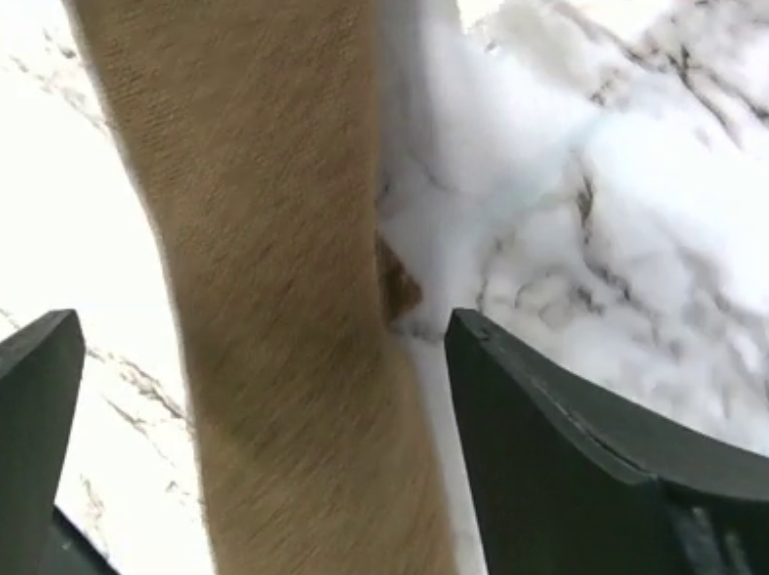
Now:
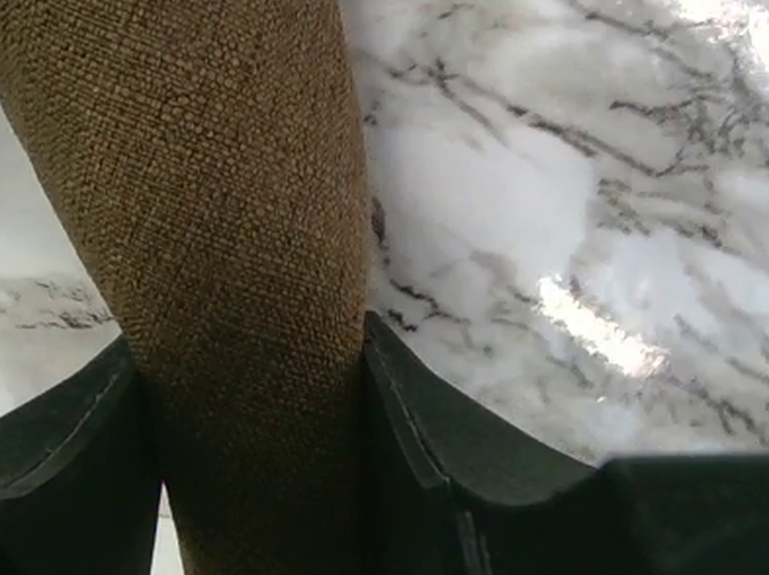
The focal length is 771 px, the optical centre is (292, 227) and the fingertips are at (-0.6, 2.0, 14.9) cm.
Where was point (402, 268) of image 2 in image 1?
[600, 249]
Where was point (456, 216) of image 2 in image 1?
[669, 207]
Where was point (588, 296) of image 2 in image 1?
out of view
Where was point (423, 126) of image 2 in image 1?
[653, 113]
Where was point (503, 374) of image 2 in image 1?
[687, 376]
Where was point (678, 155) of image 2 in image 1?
out of view
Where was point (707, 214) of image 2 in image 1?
out of view
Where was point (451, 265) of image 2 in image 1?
[652, 255]
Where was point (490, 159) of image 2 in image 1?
[718, 157]
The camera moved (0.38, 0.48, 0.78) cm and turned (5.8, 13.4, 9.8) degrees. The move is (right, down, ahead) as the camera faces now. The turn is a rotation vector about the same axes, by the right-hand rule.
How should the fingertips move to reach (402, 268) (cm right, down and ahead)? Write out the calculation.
Same point in image 1: (600, 249)
Lens distortion: small
With the camera's turn undone = (600, 249) rotated by (-5.8, -13.4, -9.8) degrees = (413, 289)
Shift in y = 289 - 268 = 21 px
Pixels from centre = 289 - 227 = 62 px
Depth = (focal length · move down - pixels from centre · move ahead) / shift = (771 · 0.48 - 62 · 0.78) / 21 = (370.08 - 48.36) / 21 = 321.72 / 21 = 15.3 cm
Right of the camera = (x - centre x) · depth / focal length = (402 - 292) · 15.3 / 771 = 2.2 cm
Down from the camera = (y - centre y) · depth / focal length = (268 - 227) · 15.3 / 771 = 0.8 cm
Offset = (right, down, depth) - fingertips = (2.2, 0.8, 15.3) - (-0.6, 2.0, 14.9) = (2.8, -1.2, 0.4) cm
Between the fingers? maybe
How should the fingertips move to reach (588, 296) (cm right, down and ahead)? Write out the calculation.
Same point in image 1: out of view, so can't triangulate
Estimated depth ≈ 14.3 cm
Right of the camera = (x - centre x) · depth / focal length = (588 - 292) · 14.3 / 771 = 5.5 cm
Down from the camera = (y - centre y) · depth / focal length = (296 - 227) · 14.3 / 771 = 1.3 cm
Offset = (right, down, depth) - fingertips = (5.5, 1.3, 14.3) - (-0.6, 2.0, 14.9) = (6.1, -0.7, -0.6) cm
Between the fingers? no
